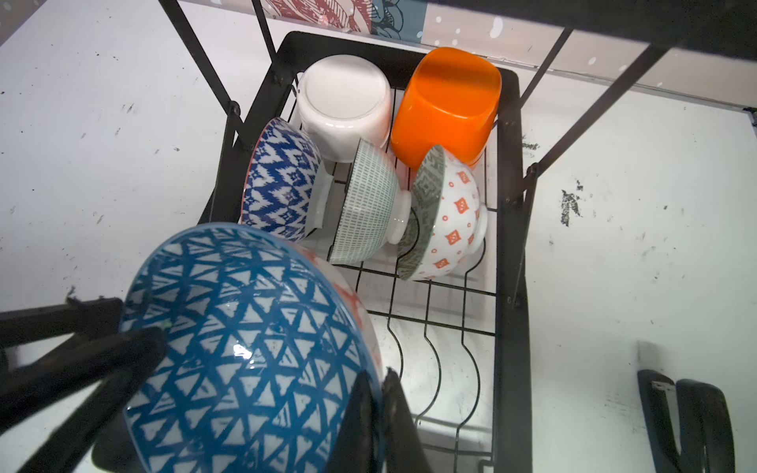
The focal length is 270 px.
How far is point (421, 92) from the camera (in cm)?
25.0
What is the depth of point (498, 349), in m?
0.241
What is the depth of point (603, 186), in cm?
34.5
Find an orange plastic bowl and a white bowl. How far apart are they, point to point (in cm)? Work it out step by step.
Orange plastic bowl: at (448, 109), depth ≈ 24.4 cm
White bowl: at (343, 91), depth ≈ 27.9 cm
Difference across the image ≈ 10.6 cm
Depth difference = 27.9 - 24.4 = 3.5 cm
Straight-line distance = sqrt(difference across the image^2 + depth difference^2) = sqrt(10.6^2 + 3.5^2) = 11.2 cm
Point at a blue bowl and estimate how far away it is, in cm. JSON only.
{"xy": [240, 405], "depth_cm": 13.5}
